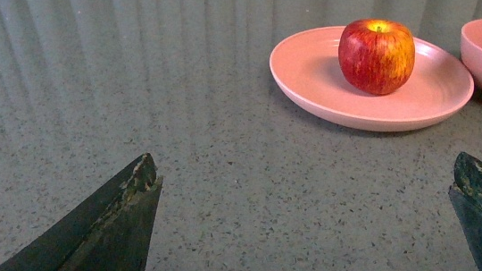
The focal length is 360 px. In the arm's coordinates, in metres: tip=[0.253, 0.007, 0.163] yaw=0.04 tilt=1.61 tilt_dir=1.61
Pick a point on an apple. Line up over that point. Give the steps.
Apple: pixel (377, 55)
Where the gripper would land: below the picture
Gap right in the picture ≈ 0.089 m
Gap up in the picture ≈ 0.205 m
Picture right, in the arm's axes = (cos(yaw), sin(yaw)) = (cos(0.04), sin(0.04)) = (0.999, 0.040)
Picture up, in the arm's axes = (-sin(yaw), cos(yaw)) = (-0.040, 0.999)
Move = gap right × picture right + gap up × picture up = 0.089 × (0.999, 0.040) + 0.205 × (-0.040, 0.999) = (0.081, 0.208) m
Goal = tip + move = (0.253, 0.007) + (0.081, 0.208) = (0.334, 0.215) m
Distance to move = √(0.081² + 0.208²) = 0.223 m
Lined up before the move (within 0.02 m)? 0.223 ≥ 0.02, so no
